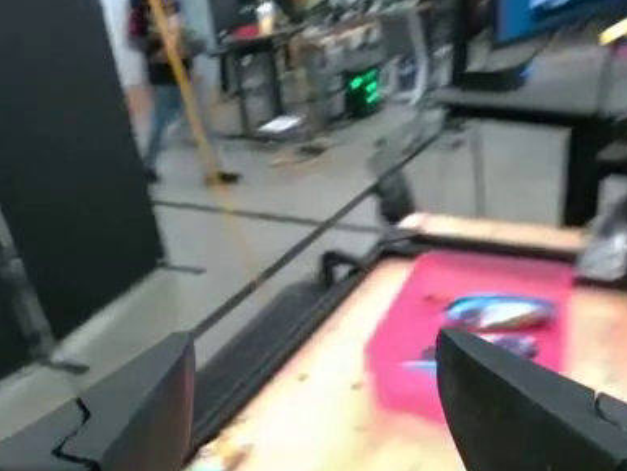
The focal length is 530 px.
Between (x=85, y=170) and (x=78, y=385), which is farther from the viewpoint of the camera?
(x=85, y=170)

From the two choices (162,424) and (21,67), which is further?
(21,67)

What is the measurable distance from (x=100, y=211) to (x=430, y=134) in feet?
8.232

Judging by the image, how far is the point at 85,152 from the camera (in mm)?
2246

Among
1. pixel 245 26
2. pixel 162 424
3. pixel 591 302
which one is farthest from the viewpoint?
pixel 245 26

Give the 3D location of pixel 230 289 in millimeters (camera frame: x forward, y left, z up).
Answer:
(2611, 421, -270)

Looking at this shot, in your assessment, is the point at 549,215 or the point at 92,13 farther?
the point at 549,215

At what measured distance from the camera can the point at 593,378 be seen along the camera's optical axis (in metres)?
0.585

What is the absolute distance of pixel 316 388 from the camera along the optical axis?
61.2 centimetres

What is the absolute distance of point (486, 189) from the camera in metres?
3.214

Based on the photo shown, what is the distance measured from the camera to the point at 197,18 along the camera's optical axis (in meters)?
4.334

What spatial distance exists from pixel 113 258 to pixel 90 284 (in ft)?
0.575

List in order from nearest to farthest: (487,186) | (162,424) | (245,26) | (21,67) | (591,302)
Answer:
(162,424) → (591,302) → (21,67) → (487,186) → (245,26)

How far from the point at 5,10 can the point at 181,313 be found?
1.429 m

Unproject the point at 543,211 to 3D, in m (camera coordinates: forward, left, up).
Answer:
(2.870, -1.186, 0.124)

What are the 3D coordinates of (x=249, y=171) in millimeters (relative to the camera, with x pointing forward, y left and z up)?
(4292, 528, 515)

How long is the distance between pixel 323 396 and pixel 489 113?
34.12 inches

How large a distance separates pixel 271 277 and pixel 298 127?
91.36 inches

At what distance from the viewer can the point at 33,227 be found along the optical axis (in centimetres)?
204.8

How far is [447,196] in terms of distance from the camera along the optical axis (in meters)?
3.184

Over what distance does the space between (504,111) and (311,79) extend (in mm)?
3681

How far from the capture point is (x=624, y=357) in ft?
2.011

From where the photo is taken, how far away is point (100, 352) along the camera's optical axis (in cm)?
220.2
